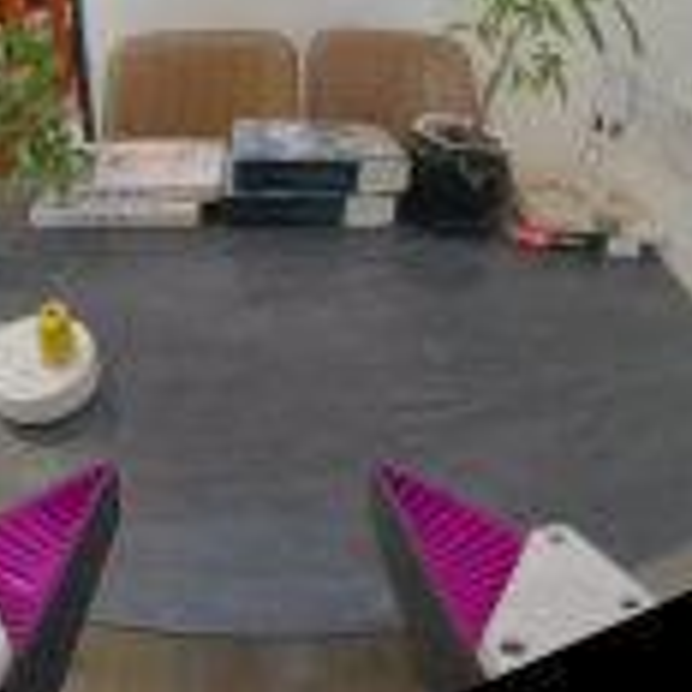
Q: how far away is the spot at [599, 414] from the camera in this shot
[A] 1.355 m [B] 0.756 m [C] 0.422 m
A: C
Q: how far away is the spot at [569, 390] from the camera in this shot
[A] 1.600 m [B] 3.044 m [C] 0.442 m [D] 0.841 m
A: C
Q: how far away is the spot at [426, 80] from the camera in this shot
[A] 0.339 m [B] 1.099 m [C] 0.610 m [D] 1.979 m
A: B
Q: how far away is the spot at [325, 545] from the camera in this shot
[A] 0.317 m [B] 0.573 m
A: A
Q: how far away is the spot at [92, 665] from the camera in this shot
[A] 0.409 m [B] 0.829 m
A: B
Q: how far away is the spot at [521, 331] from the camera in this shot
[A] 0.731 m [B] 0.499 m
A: B
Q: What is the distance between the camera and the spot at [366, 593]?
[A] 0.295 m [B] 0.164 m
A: A
